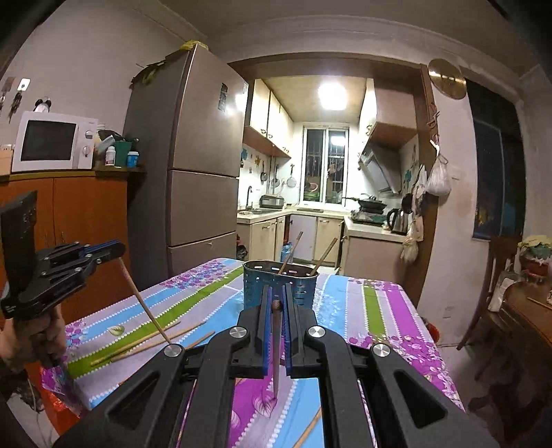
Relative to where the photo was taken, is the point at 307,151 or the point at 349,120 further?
the point at 307,151

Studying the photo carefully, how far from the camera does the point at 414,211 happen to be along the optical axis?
4.010ft

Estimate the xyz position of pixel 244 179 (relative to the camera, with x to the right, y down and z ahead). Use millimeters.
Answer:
(-398, -741, 2741)

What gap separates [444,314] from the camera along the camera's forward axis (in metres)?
1.13

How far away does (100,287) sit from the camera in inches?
28.42

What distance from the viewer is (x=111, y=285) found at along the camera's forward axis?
790mm

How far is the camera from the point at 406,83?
1.16m

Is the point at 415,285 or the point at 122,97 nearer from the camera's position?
the point at 122,97

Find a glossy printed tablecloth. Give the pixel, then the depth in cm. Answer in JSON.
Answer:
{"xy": [348, 303], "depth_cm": 55.5}

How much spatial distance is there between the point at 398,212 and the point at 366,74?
1175 mm

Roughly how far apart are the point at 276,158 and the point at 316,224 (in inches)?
53.61

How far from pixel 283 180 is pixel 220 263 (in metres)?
2.88

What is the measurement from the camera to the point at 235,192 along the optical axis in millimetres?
1310

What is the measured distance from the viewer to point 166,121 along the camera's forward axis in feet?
2.67

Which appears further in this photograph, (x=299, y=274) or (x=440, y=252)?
(x=440, y=252)

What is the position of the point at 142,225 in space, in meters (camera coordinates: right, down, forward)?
(-0.689, -0.047, 0.953)

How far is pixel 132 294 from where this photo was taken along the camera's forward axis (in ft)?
3.04

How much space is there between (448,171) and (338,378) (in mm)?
1524
